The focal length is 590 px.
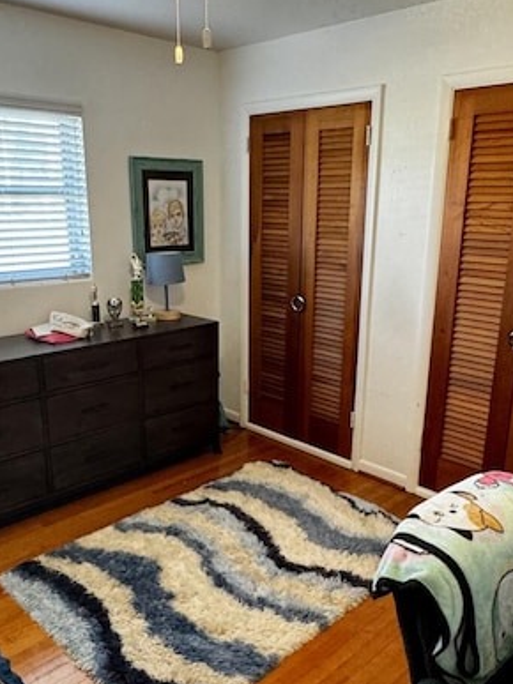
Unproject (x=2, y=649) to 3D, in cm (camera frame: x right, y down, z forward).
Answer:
(-92, 112, 207)

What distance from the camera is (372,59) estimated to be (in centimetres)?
307

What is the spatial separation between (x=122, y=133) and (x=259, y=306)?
1.33 metres

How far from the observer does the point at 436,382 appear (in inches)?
120

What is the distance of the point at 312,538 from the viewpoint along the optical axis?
9.03 feet

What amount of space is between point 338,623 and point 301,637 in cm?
18

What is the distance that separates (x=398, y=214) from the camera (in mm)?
3082

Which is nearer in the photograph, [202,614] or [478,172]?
[202,614]

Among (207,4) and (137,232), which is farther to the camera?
(137,232)

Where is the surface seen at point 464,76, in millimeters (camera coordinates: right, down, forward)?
(928, -1175, 2736)

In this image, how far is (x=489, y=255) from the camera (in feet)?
9.11

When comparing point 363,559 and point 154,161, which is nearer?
point 363,559

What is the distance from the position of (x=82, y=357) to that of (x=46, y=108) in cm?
133

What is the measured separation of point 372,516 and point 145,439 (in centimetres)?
131

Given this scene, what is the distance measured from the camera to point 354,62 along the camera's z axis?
10.3 feet

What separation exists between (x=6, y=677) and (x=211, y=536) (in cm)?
138

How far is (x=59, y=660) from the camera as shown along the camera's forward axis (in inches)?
79.6

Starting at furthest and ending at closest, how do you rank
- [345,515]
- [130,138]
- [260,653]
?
1. [130,138]
2. [345,515]
3. [260,653]

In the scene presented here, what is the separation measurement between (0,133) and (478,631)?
3.05 meters

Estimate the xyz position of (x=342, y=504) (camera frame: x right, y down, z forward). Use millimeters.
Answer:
(447, 858, 3054)

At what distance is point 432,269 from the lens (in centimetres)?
298

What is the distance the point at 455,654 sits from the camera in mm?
1196

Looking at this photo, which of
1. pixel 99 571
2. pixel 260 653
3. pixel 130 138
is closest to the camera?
pixel 260 653
